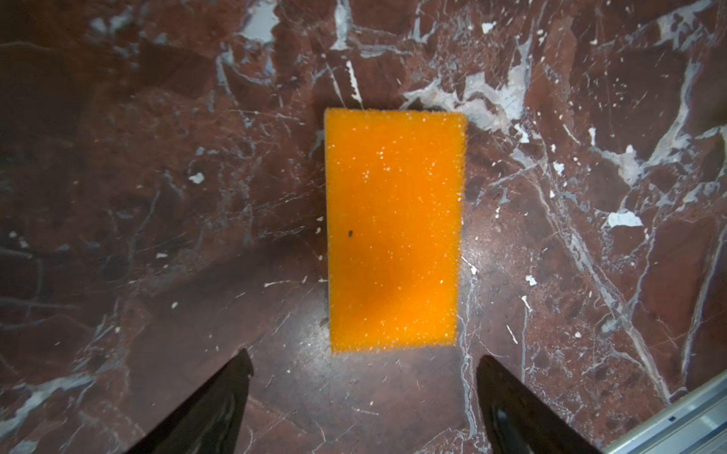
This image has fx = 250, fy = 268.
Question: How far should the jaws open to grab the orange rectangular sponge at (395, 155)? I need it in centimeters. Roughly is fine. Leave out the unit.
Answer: 7

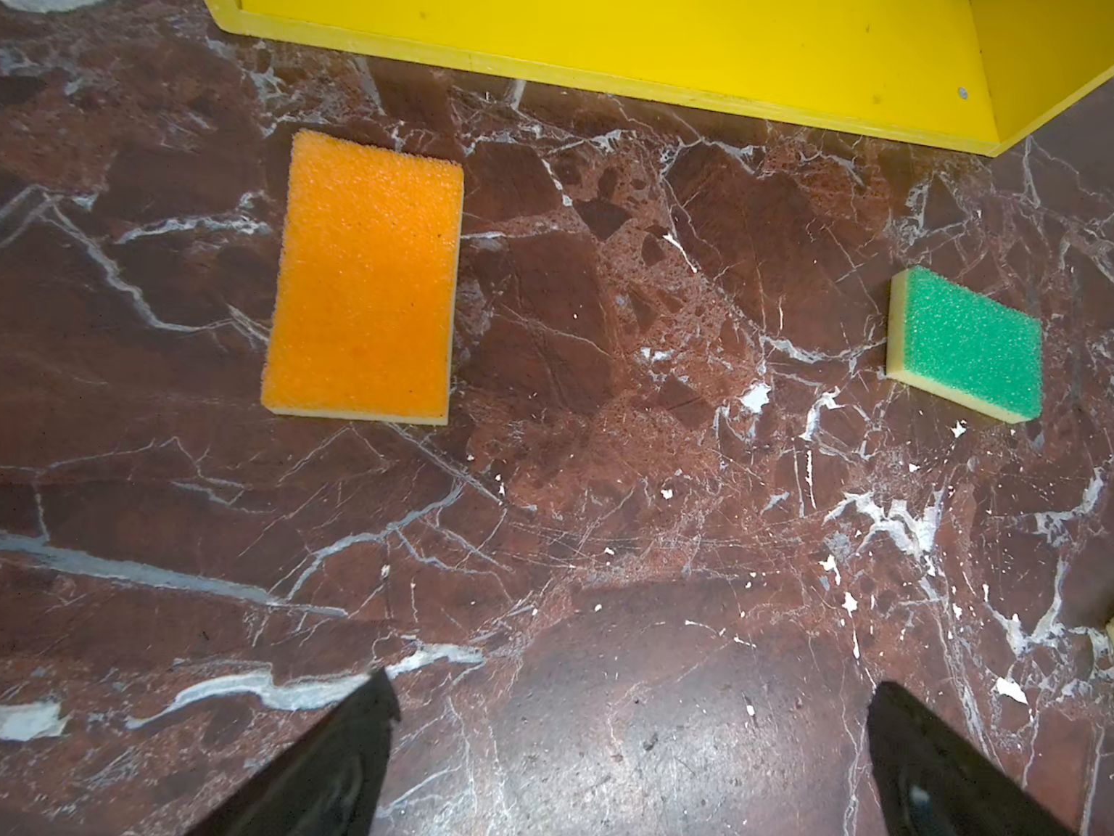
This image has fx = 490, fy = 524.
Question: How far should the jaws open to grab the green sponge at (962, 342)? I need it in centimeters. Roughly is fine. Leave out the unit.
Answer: 7

